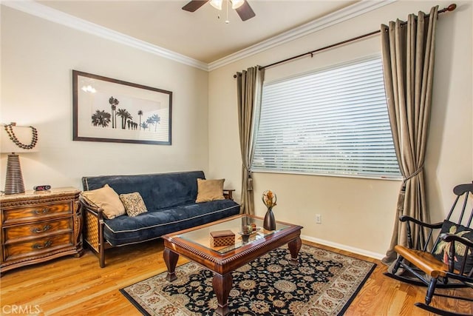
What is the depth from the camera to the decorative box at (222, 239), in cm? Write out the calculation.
Edges: (209, 240), (235, 237)
True size parallel to the image plane ≈ 21.6 cm
Size in pixels = √((235 - 209)² + (240 - 237)²) = 26 px
Focal length ≈ 240 px
Depth = focal length · true size / size in pixels = 240 · 21.6 / 26 = 199.4 cm
